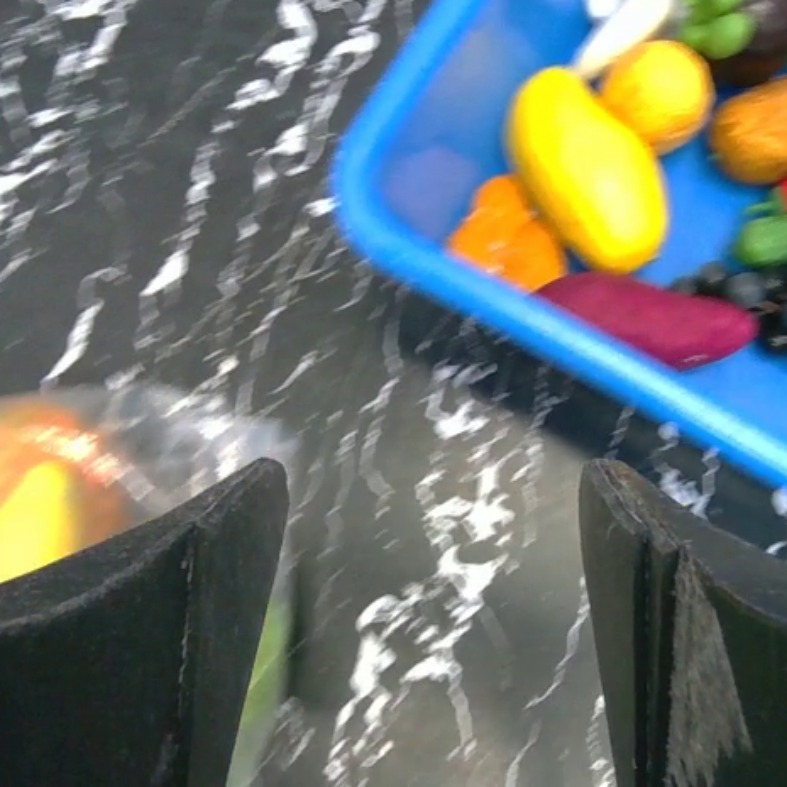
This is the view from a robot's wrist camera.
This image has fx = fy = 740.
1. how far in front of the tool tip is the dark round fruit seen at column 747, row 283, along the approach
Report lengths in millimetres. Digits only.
195
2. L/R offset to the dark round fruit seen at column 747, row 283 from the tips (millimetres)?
152 right
